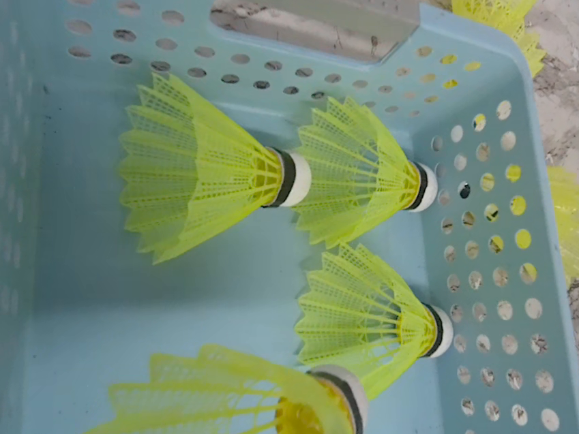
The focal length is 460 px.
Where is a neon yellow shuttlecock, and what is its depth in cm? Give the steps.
Location: (198, 173)
Edges: (152, 252), (234, 122)
Apparent span = √((234 − 152)² + (252 − 122)²) = 154 px
Actual span ≈ 5.9 cm
Distance from the camera = focal length × actual span / apparent span = 460 × 5.9 / 154 = 17.6 cm
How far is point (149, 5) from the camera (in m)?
0.16
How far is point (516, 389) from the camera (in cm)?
21.0
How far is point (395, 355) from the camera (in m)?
0.20
